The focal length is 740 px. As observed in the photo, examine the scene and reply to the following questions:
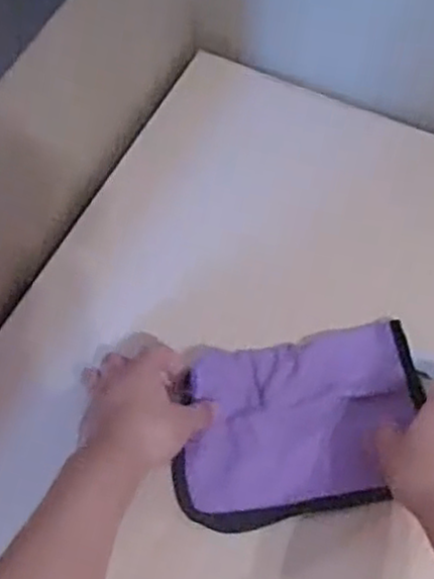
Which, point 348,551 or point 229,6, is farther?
point 229,6

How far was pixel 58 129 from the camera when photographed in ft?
1.938

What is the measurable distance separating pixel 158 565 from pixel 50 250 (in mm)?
282

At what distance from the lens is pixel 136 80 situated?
0.663m

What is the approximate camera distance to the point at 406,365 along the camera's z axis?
0.557 metres

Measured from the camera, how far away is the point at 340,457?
538 mm

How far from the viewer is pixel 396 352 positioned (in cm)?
56.6

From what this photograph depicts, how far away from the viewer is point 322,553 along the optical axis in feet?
1.675

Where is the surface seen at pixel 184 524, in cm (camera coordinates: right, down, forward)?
(-2.3, 16.7, 51.0)

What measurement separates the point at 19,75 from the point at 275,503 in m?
0.356

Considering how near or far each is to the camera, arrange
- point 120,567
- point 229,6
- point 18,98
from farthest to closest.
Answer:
point 229,6 → point 18,98 → point 120,567

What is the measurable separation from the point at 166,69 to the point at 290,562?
441 millimetres

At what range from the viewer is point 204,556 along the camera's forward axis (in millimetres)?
503

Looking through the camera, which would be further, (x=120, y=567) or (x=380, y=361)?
(x=380, y=361)

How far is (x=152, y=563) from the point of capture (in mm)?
496

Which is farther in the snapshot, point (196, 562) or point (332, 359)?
point (332, 359)

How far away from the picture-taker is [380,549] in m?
0.510

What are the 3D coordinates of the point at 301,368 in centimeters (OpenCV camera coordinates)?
(6.4, 6.1, 57.1)

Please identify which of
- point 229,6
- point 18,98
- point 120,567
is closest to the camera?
point 120,567

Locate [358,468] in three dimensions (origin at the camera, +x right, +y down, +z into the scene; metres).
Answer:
(0.102, 0.129, 0.532)

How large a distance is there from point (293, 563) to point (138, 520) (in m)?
0.112

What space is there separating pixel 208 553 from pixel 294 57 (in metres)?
0.462

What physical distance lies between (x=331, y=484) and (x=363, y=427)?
0.048 m
